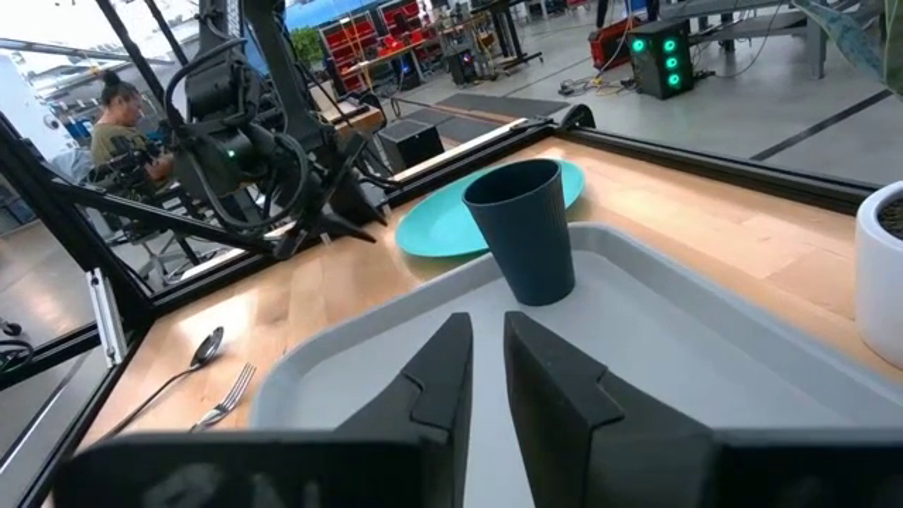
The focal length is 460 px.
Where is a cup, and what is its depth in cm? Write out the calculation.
Position in the image: (515, 184)
Endpoints: (502, 167), (569, 292)
Span in the image = √((569 − 502)² + (292 − 167)²) = 142 px
True span ≈ 12.1 cm
Distance = focal length × true span / span in the image = 460 × 12.1 / 142 = 39.2 cm
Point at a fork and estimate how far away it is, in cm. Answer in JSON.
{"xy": [223, 408], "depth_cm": 43.2}
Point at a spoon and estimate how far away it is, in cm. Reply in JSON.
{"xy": [205, 353], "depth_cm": 52.9}
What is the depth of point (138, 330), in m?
0.671
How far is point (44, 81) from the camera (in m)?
3.525
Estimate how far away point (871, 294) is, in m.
0.238
